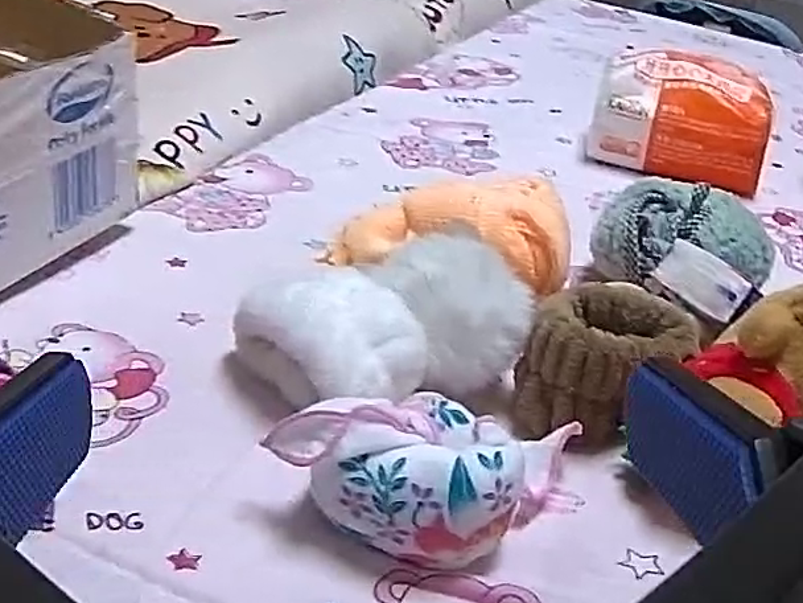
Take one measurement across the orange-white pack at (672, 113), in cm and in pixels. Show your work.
True span ≈ 11.0 cm
Edge pixels: (599, 93), (769, 140)
Span in the image = sqrt((769 - 599)^2 + (140 - 93)^2) = 176 px
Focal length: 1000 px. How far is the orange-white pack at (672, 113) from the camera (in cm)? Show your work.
Distance = focal length * true span / span in the image = 1000 * 11.0 / 176 = 62.5 cm
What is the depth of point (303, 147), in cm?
59.3
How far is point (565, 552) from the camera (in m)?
0.29
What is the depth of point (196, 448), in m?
0.32
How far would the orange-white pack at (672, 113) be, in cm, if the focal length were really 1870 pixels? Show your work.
Distance = focal length * true span / span in the image = 1870 * 11.0 / 176 = 116.9 cm
